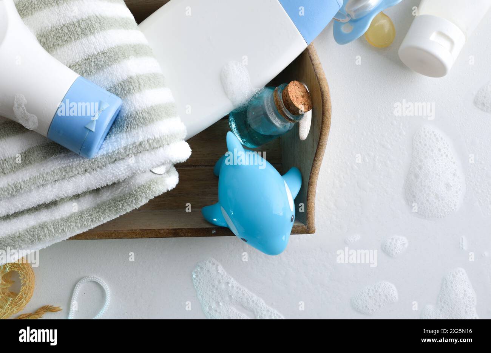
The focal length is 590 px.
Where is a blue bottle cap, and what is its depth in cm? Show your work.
Location: (84, 118)
Opposite edges: (68, 148), (101, 87)
Size in pixels = √((101 - 68)² + (148 - 87)²) = 69 px
Physical size ≈ 4.1 cm
Distance = focal length × physical size / size in pixels = 590 × 4.1 / 69 = 35.1 cm
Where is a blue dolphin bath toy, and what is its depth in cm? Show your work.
Location: (254, 198)
Opposite edges: (227, 133), (281, 252)
Size in pixels = √((281 - 227)² + (252 - 133)²) = 131 px
Physical size ≈ 9.2 cm
Distance = focal length × physical size / size in pixels = 590 × 9.2 / 131 = 41.4 cm
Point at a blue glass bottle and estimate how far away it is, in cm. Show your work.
Location: (270, 113)
Opposite edges: (235, 134), (308, 91)
Size in pixels = √((308 - 235)² + (134 - 91)²) = 85 px
Physical size ≈ 6.2 cm
Distance = focal length × physical size / size in pixels = 590 × 6.2 / 85 = 43.0 cm
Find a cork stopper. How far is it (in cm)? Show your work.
Location: (296, 98)
Opposite edges: (289, 82), (304, 113)
Size in pixels = √((304 - 289)² + (113 - 82)²) = 34 px
Physical size ≈ 2.3 cm
Distance = focal length × physical size / size in pixels = 590 × 2.3 / 34 = 39.9 cm
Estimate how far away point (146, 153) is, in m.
0.372
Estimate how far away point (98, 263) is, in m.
0.491
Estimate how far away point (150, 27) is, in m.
0.411
